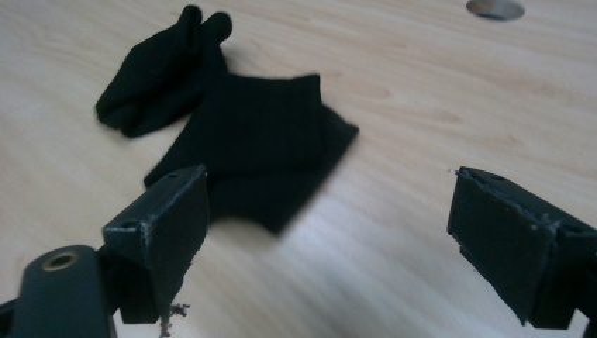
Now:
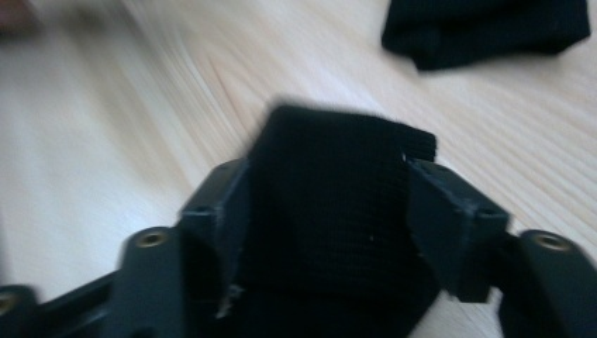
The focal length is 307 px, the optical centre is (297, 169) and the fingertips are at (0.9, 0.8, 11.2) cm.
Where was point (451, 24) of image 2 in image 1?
[144, 100]
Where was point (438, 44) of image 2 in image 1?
[136, 115]
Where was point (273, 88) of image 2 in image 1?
out of view
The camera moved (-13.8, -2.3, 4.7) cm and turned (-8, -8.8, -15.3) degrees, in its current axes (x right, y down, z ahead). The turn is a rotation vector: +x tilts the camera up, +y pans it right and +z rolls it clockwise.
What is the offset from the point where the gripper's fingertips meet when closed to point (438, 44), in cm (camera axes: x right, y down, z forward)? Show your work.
Match in image 1: (136, 115)
Lens distortion: small
Corrected for the turn = (136, 115) rotated by (8, 8.8, 15.3) degrees = (211, 40)
Disparity in x = 211 - 438 = -227 px
Pixels from centre = 211 - 297 = -86 px
Depth = (focal length × move right - pixels from centre × move ahead) / disparity = (307 × (-13.8) - (-86) × 4.7) / (-227) = (-4236.6 - (-404.2)) / (-227) = -3832.4 / (-227) = 16.9 cm
Right of the camera ≈ 7.9 cm
Down from the camera ≈ -7.0 cm
Offset = (right, down, depth) - fingertips = (7.9, -7.0, 16.9) - (0.9, 0.8, 11.2) = (7.0, -7.8, 5.7) cm
Between the fingers? no
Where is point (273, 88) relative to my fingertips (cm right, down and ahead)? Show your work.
Match in image 1: out of view, so can't triangulate
Depth ≈ 17.1 cm
Right of the camera = (x - centre x) × depth / focal length = (273 - 297) × 17.1 / 307 = -1.3 cm
Down from the camera = (y - centre y) × depth / focal length = (88 - 169) × 17.1 / 307 = -4.5 cm
Offset = (right, down, depth) - fingertips = (-1.3, -4.5, 17.1) - (0.9, 0.8, 11.2) = (-2.2, -5.3, 5.9) cm
Between the fingers? no
